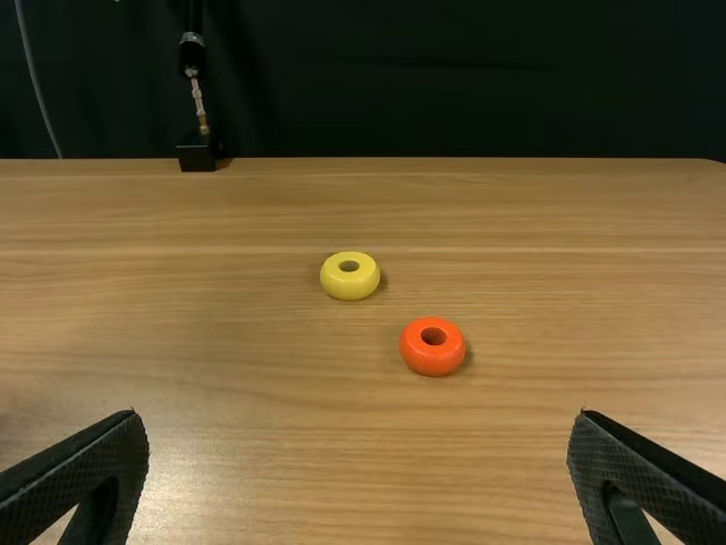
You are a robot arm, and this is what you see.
(1) Please tell me the depth of the spot at [664, 510] as seen from the camera. [centimetres] Tell me briefly.
Solution: Around 6.6 cm.
(2) I'd like the distance from the camera to the spot at [197, 283]. [centimetres] Tell me briefly.
Solution: 37.9 cm.
(3) Hey, which is nearer the camera, the spot at [251, 63] or the spot at [371, 174]? Answer in a sentence.
Solution: The nearer one is the spot at [371, 174].
(4) What's the camera's distance to the spot at [555, 489] (centimetres)? Tell me briefly.
Solution: Estimated at 22.9 cm.
(5) Tell me if the spot at [278, 221] is farther away than the spot at [509, 76]. (yes/no)
Solution: No.
